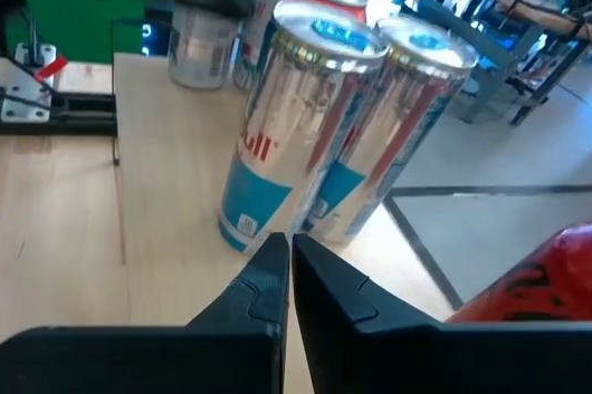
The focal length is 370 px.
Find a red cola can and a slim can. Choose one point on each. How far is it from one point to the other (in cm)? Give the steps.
Red cola can: pixel (561, 286), depth ≈ 12.2 cm
Slim can: pixel (325, 51), depth ≈ 14.1 cm
Offset across the image ≈ 11.6 cm
Depth offset = 14.1 − 12.2 = 1.9 cm
Distance = √(offset across the image² + depth offset²) = √(11.6² + 1.9²) = 11.8 cm
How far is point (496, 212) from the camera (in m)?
2.10
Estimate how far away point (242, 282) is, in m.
0.07
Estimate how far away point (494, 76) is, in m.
2.81
